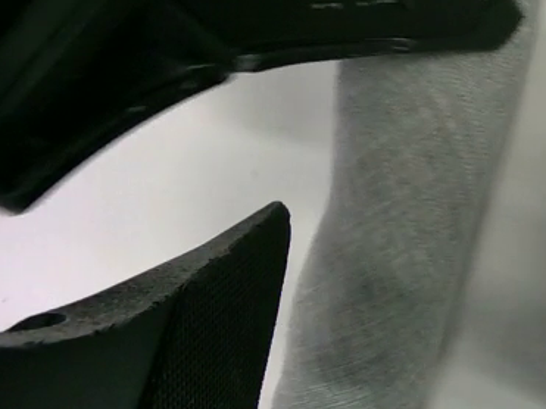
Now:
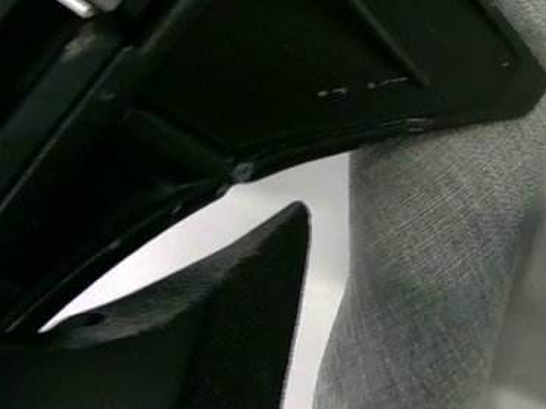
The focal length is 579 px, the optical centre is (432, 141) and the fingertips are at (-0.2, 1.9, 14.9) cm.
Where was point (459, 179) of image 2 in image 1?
[436, 100]
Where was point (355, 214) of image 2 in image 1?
[340, 129]
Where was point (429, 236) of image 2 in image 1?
[406, 150]
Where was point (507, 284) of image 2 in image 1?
[475, 199]
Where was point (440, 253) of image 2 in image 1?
[416, 167]
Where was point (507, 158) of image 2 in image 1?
[480, 85]
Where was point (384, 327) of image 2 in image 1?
[362, 231]
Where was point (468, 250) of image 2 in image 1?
[441, 165]
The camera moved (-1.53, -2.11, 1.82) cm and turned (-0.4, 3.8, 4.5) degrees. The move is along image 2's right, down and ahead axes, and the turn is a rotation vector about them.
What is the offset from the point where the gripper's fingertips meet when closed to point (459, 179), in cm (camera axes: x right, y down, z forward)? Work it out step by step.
Same point in image 1: (436, 100)
Lens distortion: small
With the camera's turn undone = (436, 100) rotated by (0.4, -3.8, -4.5) degrees = (394, 97)
Shift in y = 97 − 179 = -82 px
Pixels from centre = 97 − 141 = -44 px
Depth = (focal length × move down − pixels from centre × move ahead) ÷ shift = (579 × (-2.11) − (-44) × 1.82) ÷ (-82) = (-1221.69 − (-80.08)) ÷ (-82) = -1141.61 ÷ (-82) = 13.9 cm
Right of the camera = (x − centre x) × depth ÷ focal length = (459 − 432) × 13.9 ÷ 579 = 0.6 cm
Down from the camera = (y − centre y) × depth ÷ focal length = (179 − 141) × 13.9 ÷ 579 = 0.9 cm
Offset = (right, down, depth) − fingertips = (0.6, 0.9, 13.9) − (-0.2, 1.9, 14.9) = (0.8, -1.0, -1.0) cm
Would closing now pinch that exact spot? maybe
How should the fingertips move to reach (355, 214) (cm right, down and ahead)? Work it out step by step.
Same point in image 1: (340, 129)
Lens distortion: small
With the camera's turn undone = (340, 129) rotated by (0.4, -3.8, -4.5) degrees = (299, 134)
Shift in y = 134 − 214 = -80 px
Pixels from centre = 134 − 141 = -7 px
Depth = (focal length × move down − pixels from centre × move ahead) ÷ shift = (579 × (-2.11) − (-7) × 1.82) ÷ (-80) = (-1221.69 − (-12.74)) ÷ (-80) = -1208.95 ÷ (-80) = 15.1 cm
Right of the camera = (x − centre x) × depth ÷ focal length = (355 − 432) × 15.1 ÷ 579 = -2.0 cm
Down from the camera = (y − centre y) × depth ÷ focal length = (214 − 141) × 15.1 ÷ 579 = 1.9 cm
Offset = (right, down, depth) − fingertips = (-2.0, 1.9, 15.1) − (-0.2, 1.9, 14.9) = (-1.8, 0.0, 0.2) cm
Would closing now pinch that exact spot? yes
